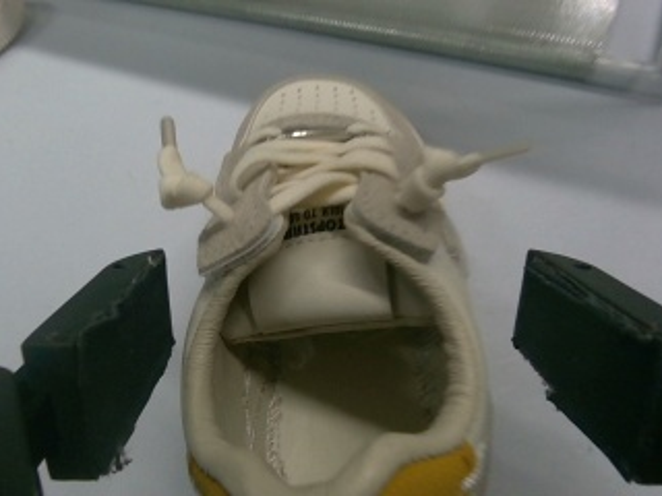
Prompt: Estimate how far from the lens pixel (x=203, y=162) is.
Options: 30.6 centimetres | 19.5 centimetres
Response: 19.5 centimetres

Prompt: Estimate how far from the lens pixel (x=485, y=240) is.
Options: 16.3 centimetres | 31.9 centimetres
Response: 16.3 centimetres

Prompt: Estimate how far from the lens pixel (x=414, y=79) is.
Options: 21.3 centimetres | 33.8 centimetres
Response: 21.3 centimetres

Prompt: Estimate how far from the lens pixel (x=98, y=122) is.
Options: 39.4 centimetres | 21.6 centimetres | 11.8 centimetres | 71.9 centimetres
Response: 21.6 centimetres

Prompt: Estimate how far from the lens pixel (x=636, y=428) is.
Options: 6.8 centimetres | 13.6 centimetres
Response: 6.8 centimetres

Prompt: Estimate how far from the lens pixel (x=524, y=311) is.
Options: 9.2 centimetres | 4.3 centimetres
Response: 9.2 centimetres

